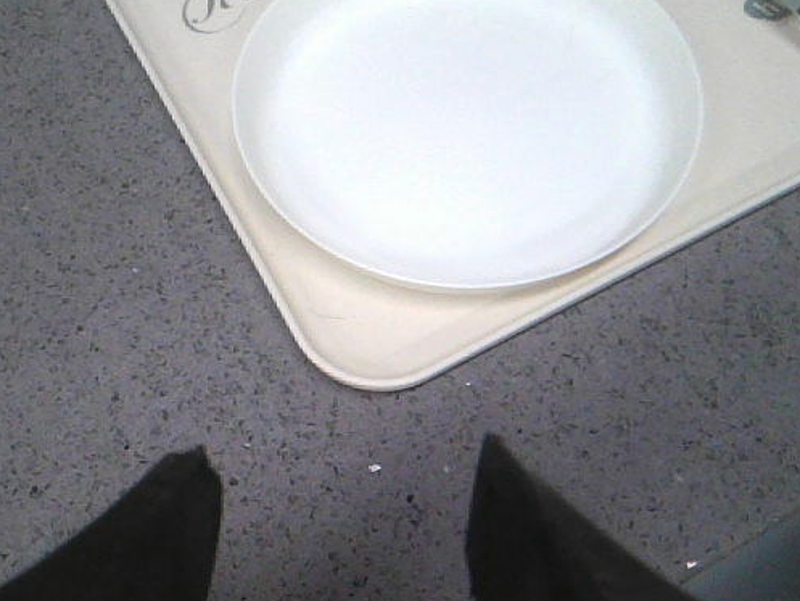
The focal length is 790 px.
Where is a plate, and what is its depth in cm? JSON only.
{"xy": [459, 132], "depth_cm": 32.8}
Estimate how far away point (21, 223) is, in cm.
32.3
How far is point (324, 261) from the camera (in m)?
0.30
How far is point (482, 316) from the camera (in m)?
0.29
